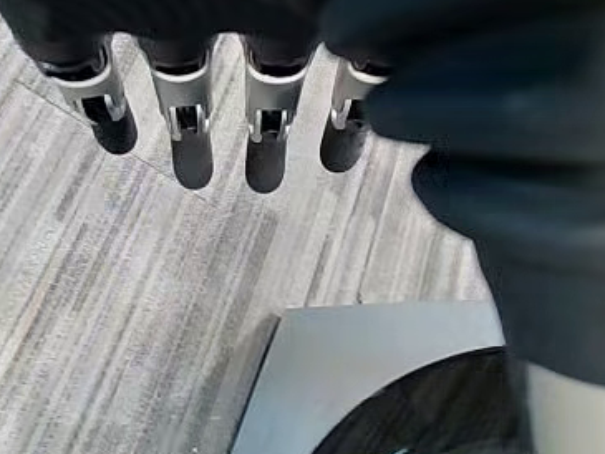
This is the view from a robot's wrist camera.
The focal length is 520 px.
camera depth of the point at (70, 429) - 59.3 centimetres.
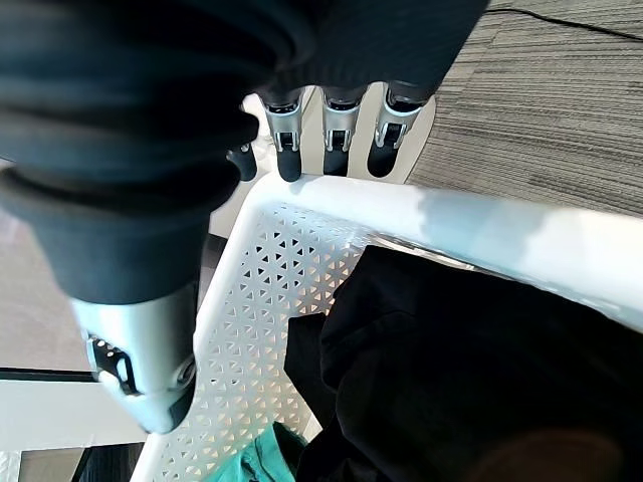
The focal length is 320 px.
camera depth of the point at (156, 262) - 6.1 centimetres.
